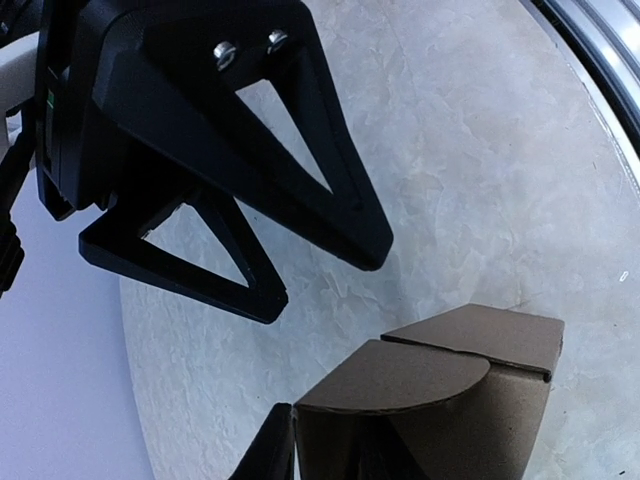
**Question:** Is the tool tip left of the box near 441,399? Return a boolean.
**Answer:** True

